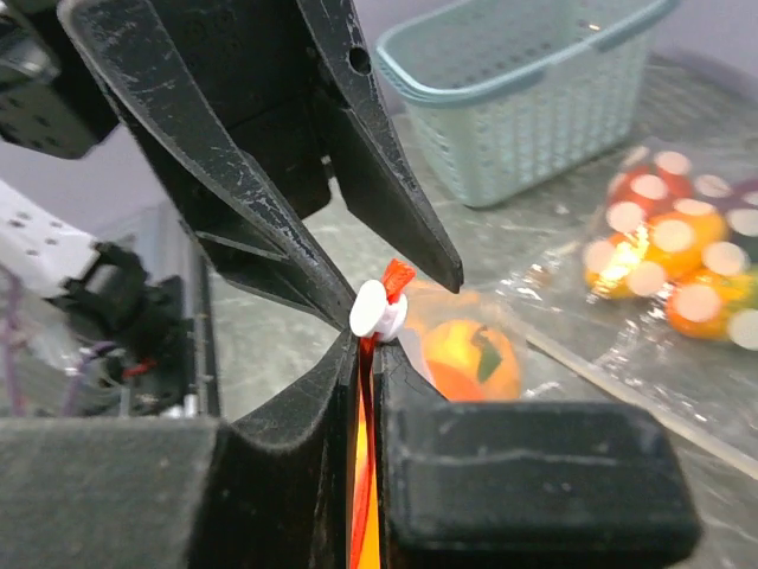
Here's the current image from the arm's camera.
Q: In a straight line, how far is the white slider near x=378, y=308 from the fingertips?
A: It measures 1.0 in.
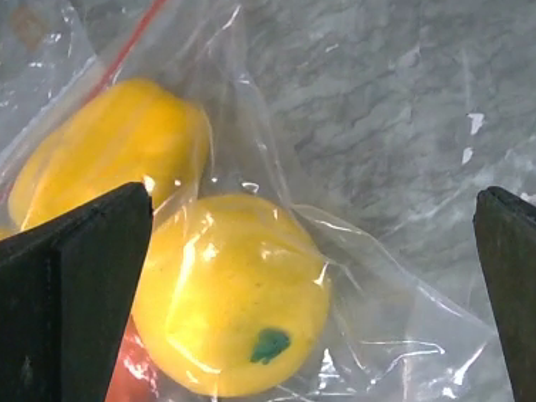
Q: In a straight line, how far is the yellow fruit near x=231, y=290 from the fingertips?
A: It measures 2.9 in.
